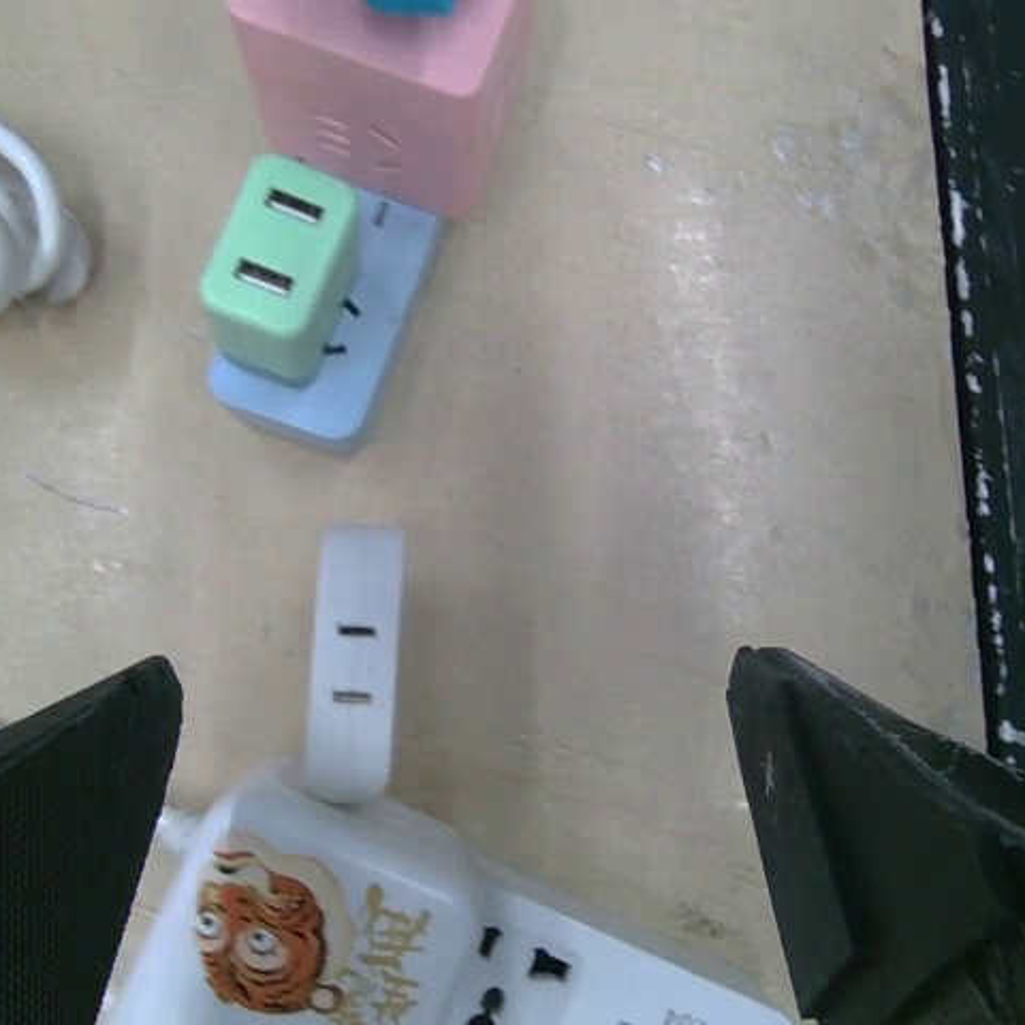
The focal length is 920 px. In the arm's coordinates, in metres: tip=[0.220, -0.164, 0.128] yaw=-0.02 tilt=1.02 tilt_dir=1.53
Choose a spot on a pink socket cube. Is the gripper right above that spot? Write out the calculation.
Pink socket cube: at (381, 86)
Where the gripper would land: (464, 676)
Offset right in the image ≈ -0.022 m
Offset up in the image ≈ 0.129 m
Image right, in the arm's axes = (cos(yaw), sin(yaw)) = (cos(-0.02), sin(-0.02)) = (1.000, -0.020)
Image up, in the arm's axes = (-sin(yaw), cos(yaw)) = (0.020, 1.000)
Move = offset right × image right + offset up × image up = -0.022 × (1.000, -0.020) + 0.129 × (0.020, 1.000) = (-0.019, 0.129) m
New position = tip + move = (0.220, -0.164) + (-0.019, 0.129) = (0.201, -0.035) m
Length of the move = √((-0.019)² + 0.129²) = 0.130 m
Lined up (within 0.02 m)? 0.130 ≥ 0.02, so no
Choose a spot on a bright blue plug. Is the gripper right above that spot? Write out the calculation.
Bright blue plug: at (319, 415)
Where the gripper would land: (464, 676)
Offset right in the image ≈ -0.040 m
Offset up in the image ≈ 0.067 m
Image right, in the arm's axes = (cos(yaw), sin(yaw)) = (cos(-0.02), sin(-0.02)) = (1.000, -0.020)
Image up, in the arm's axes = (-sin(yaw), cos(yaw)) = (0.020, 1.000)
Move = offset right × image right + offset up × image up = -0.040 × (1.000, -0.020) + 0.067 × (0.020, 1.000) = (-0.039, 0.068) m
New position = tip + move = (0.220, -0.164) + (-0.039, 0.068) = (0.181, -0.096) m
Length of the move = √((-0.039)² + 0.068²) = 0.078 m
Lined up (within 0.02 m)? 0.078 ≥ 0.02, so no
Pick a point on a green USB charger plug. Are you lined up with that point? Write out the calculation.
Green USB charger plug: at (280, 272)
Where the gripper would land: (464, 676)
Offset right in the image ≈ -0.043 m
Offset up in the image ≈ 0.087 m
Image right, in the arm's axes = (cos(yaw), sin(yaw)) = (cos(-0.02), sin(-0.02)) = (1.000, -0.020)
Image up, in the arm's axes = (-sin(yaw), cos(yaw)) = (0.020, 1.000)
Move = offset right × image right + offset up × image up = -0.043 × (1.000, -0.020) + 0.087 × (0.020, 1.000) = (-0.041, 0.088) m
New position = tip + move = (0.220, -0.164) + (-0.041, 0.088) = (0.179, -0.076) m
Length of the move = √((-0.041)² + 0.088²) = 0.097 m
Lined up (within 0.02 m)? 0.097 ≥ 0.02, so no
